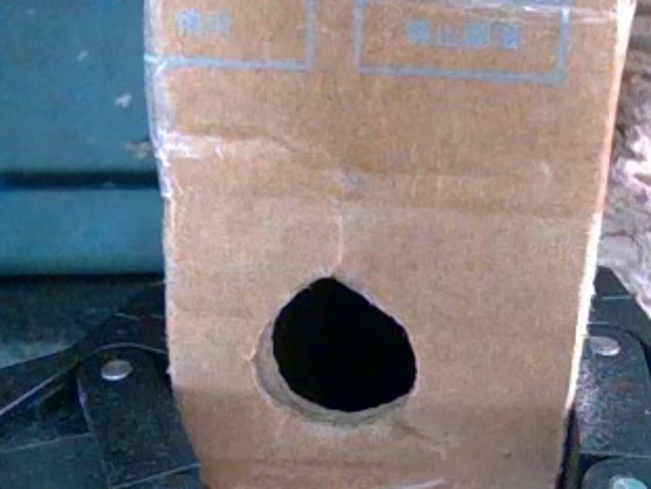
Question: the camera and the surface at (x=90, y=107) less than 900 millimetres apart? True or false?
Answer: True.

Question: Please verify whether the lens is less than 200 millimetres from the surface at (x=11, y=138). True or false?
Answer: False.

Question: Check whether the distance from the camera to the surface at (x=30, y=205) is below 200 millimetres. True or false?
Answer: False.

